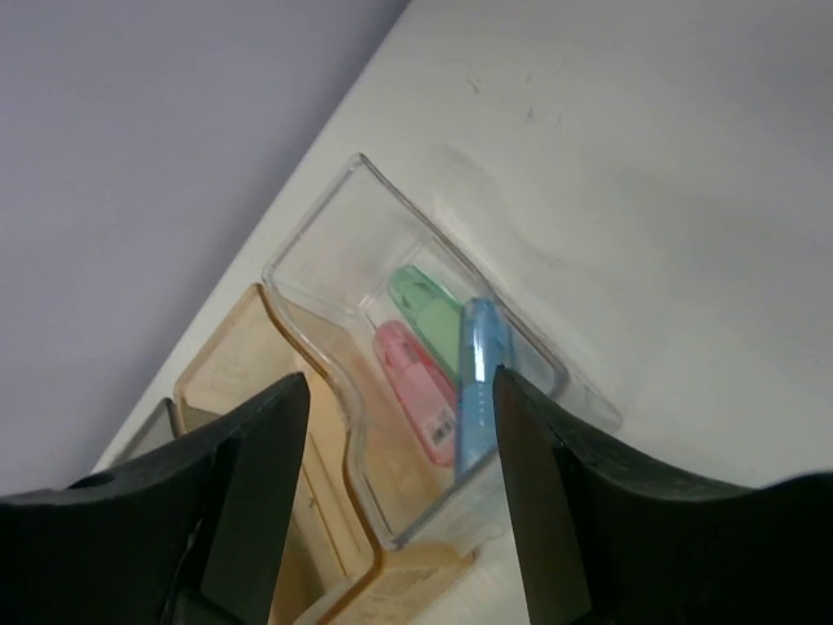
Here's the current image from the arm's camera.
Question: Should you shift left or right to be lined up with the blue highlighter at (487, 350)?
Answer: right

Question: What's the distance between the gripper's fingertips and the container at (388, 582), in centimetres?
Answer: 6.9

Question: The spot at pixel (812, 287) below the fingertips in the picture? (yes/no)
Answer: No.

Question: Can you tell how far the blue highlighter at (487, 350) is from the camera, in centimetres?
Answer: 20.1

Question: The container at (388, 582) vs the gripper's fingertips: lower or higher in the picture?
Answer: Lower.

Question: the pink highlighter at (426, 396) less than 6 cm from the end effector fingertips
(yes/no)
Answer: No.

